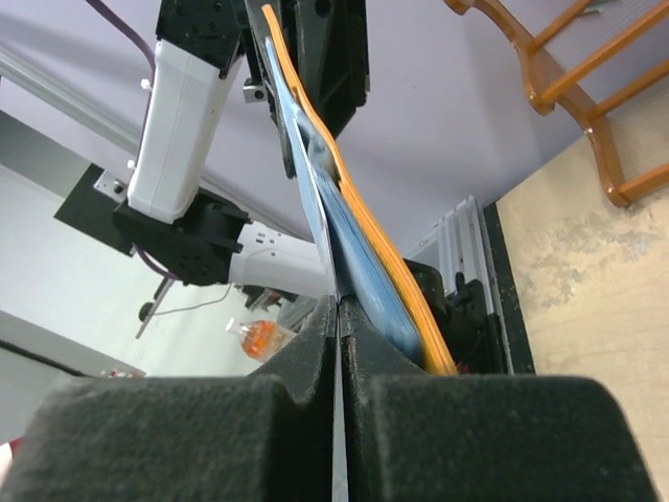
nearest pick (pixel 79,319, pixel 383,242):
pixel 383,242
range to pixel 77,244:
100.1 inches
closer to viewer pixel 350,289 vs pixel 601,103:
pixel 350,289
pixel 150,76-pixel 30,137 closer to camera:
pixel 150,76
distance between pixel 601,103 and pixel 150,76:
26.5 inches
